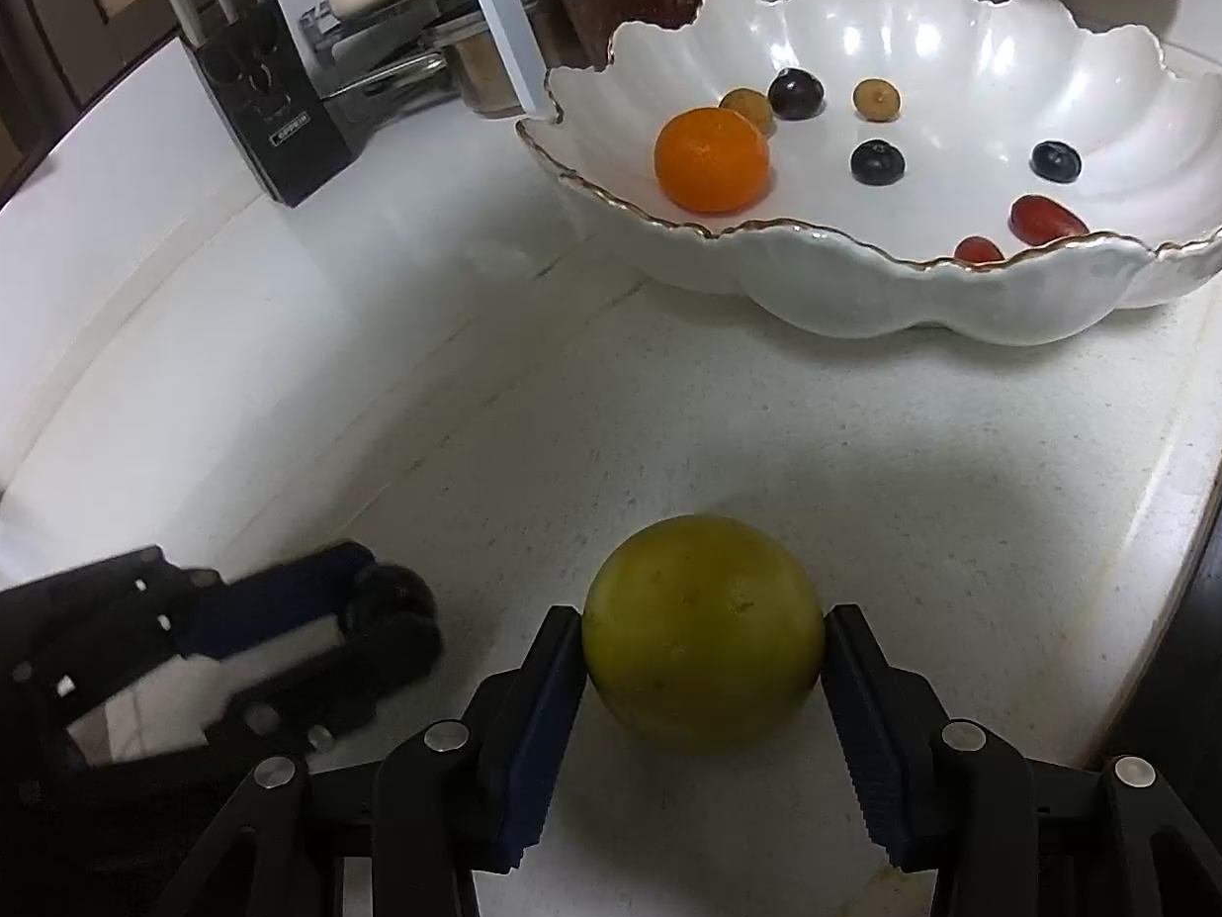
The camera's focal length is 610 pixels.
1. What's the round yellow-green fruit's width, in cm? Reply in plain English.
I'd put it at 4.4 cm.
